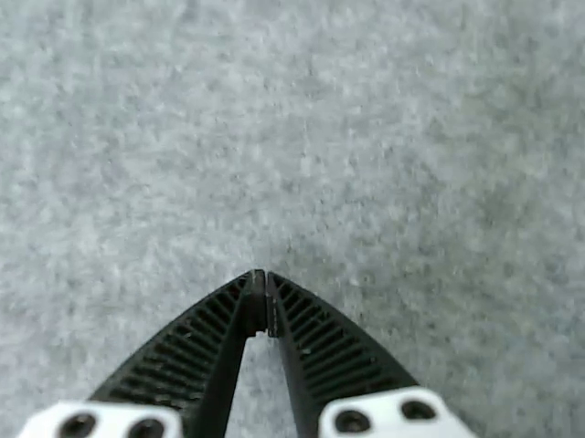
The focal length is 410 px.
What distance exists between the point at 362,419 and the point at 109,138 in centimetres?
10.3

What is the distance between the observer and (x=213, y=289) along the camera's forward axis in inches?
4.63

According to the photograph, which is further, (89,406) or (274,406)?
(274,406)

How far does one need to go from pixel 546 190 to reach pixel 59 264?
0.139 metres

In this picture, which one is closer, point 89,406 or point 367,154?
point 89,406

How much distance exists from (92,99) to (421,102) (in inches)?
3.84

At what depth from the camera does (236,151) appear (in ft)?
0.398

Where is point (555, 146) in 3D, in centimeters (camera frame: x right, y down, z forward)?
(7.5, -1.9, 11.5)

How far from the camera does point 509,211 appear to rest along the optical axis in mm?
114

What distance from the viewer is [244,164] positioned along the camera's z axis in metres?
0.121

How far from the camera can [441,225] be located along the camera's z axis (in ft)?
0.375

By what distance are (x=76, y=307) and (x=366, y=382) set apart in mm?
86

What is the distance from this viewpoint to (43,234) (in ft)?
0.406

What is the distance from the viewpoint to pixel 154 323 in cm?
11.8

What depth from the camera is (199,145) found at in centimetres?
12.3

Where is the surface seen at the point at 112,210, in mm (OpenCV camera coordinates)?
(-50, -1, 123)

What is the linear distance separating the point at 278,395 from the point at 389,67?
0.099 meters

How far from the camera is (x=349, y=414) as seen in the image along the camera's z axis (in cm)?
7.2

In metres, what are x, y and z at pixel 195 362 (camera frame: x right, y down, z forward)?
(-0.018, 0.031, 0.088)

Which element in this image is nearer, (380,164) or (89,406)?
(89,406)

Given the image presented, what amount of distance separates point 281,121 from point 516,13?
0.075 meters
